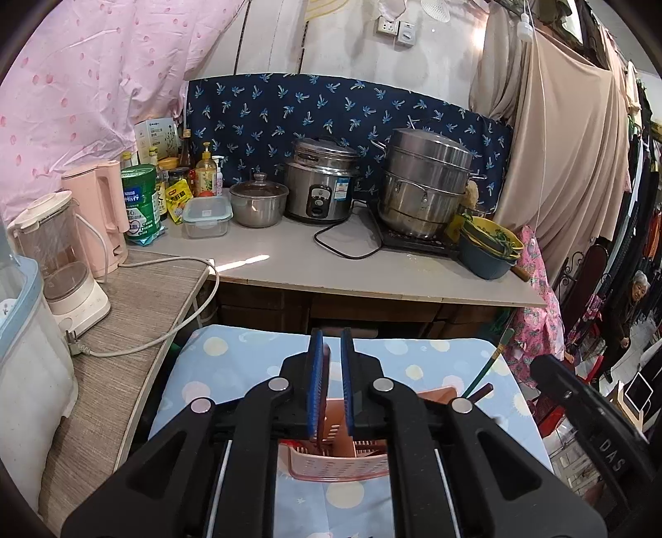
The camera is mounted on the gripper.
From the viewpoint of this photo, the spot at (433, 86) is 881 millimeters away.
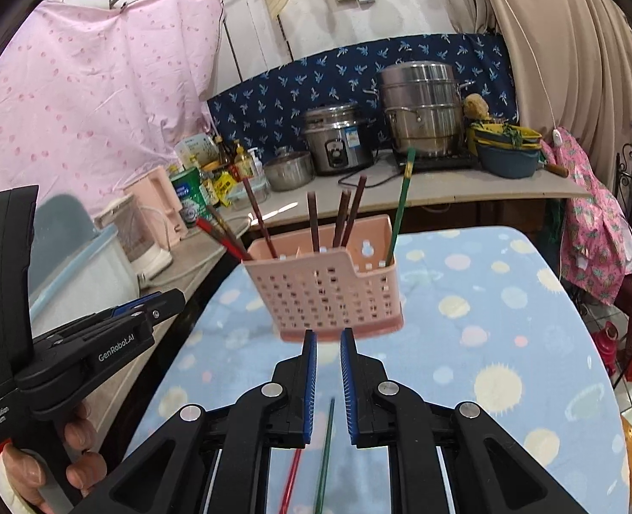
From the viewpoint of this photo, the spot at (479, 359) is 259 millimeters away.
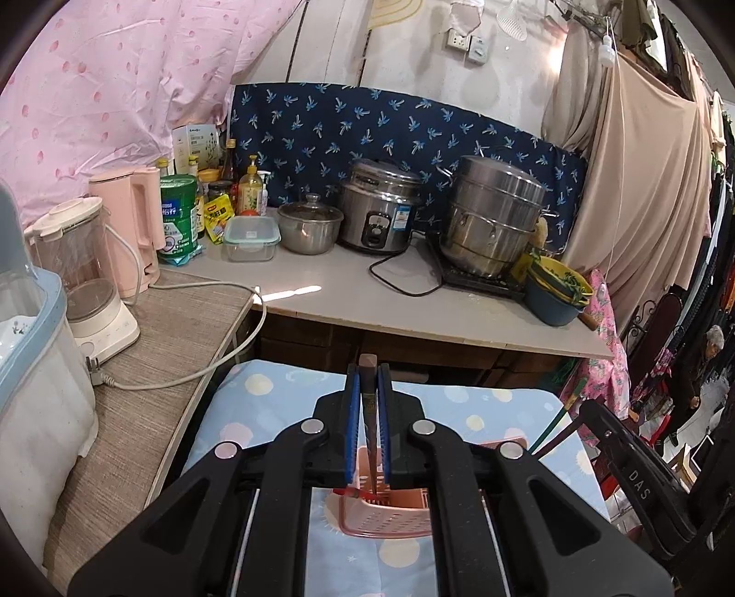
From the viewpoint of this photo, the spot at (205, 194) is 713 millimeters away.
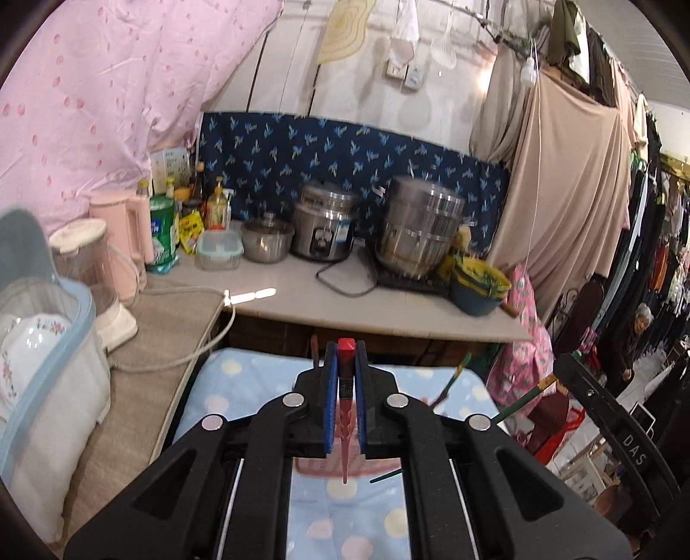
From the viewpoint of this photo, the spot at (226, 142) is 958 millimeters away.
